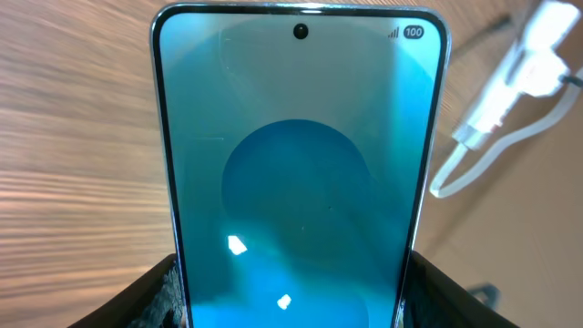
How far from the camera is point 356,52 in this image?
7.0 cm

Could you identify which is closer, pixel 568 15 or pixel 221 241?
pixel 221 241

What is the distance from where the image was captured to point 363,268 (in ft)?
0.289

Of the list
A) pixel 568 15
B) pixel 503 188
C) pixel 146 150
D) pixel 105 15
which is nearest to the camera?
pixel 105 15

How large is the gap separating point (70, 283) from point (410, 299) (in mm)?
270

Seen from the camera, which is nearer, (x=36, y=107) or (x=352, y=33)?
(x=352, y=33)

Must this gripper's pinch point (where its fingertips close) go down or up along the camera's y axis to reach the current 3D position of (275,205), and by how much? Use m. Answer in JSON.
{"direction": "up", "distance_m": 0.023}

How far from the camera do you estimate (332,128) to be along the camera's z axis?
0.075 meters

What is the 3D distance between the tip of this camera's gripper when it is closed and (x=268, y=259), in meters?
0.012

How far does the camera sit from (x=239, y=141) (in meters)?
0.076

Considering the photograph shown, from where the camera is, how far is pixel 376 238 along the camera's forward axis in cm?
8.5

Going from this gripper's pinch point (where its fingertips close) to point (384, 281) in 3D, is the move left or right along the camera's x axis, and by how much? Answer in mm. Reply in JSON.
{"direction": "right", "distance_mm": 29}

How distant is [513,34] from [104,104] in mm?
458

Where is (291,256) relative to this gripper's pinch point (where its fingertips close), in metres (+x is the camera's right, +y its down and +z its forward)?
(0.001, -0.007, -0.008)

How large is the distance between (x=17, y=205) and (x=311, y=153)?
0.204 meters

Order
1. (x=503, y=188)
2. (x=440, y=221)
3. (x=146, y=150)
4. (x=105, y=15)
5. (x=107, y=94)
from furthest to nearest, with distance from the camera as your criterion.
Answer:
(x=503, y=188), (x=440, y=221), (x=146, y=150), (x=107, y=94), (x=105, y=15)

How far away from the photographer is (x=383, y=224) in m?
0.083

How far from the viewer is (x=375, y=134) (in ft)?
0.246

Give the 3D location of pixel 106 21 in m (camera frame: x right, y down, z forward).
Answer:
(-0.095, -0.073, 0.149)

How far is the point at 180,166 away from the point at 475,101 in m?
0.462

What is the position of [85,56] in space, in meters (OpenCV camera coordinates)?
(-0.108, -0.057, 0.153)

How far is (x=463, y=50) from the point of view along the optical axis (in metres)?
0.333

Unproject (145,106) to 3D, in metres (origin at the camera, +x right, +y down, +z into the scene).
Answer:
(-0.092, -0.037, 0.184)

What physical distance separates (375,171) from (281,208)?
27 millimetres

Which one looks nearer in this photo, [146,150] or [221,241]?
[221,241]

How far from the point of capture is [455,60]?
336 millimetres
